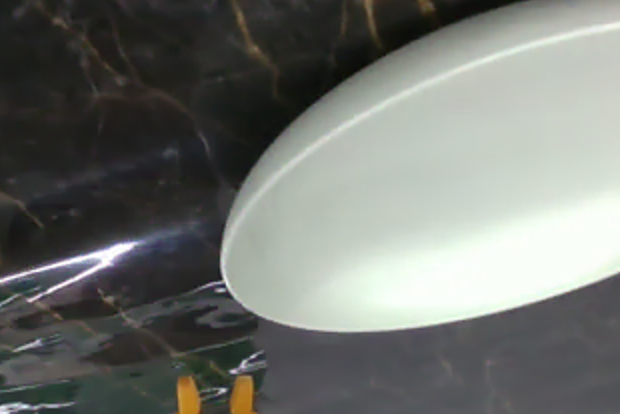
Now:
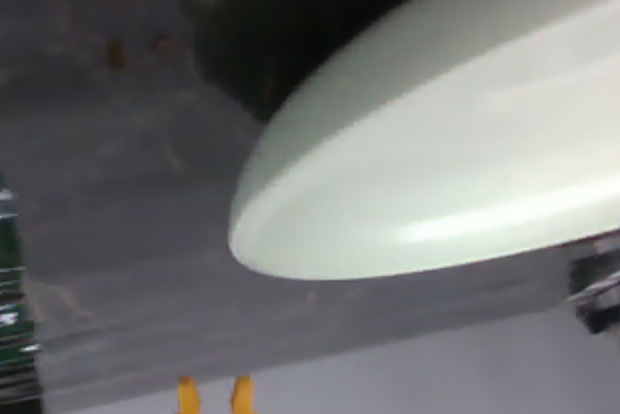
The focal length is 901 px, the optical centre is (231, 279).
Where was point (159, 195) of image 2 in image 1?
hidden
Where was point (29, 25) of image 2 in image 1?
[75, 182]
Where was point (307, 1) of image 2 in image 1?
[234, 146]
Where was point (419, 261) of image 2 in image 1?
[442, 313]
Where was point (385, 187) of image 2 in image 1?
[384, 257]
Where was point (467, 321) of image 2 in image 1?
out of view
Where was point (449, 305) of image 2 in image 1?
out of view
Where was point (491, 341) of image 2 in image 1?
out of view
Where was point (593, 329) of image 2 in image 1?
out of view
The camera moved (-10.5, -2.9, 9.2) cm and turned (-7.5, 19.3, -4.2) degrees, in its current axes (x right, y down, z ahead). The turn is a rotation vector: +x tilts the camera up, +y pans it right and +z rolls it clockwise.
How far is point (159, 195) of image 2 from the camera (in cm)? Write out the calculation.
Match in image 1: hidden, so can't triangulate
Depth ≈ 27.3 cm
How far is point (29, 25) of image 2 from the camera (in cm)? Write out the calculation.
Match in image 1: (75, 182)
Lens distortion: small
Without the rotation = (75, 182) rotated by (7.5, -19.3, 4.2) degrees = (-266, 13)
Shift in x = -266 - 29 = -295 px
Pixels from centre = -266 - 231 = -497 px
Depth = (focal length · move right - pixels from centre · move ahead) / shift = (901 · (-10.5) - (-497) · 9.2) / (-295) = (-9460.5 - (-4572.4)) / (-295) = -4888.1 / (-295) = 16.6 cm
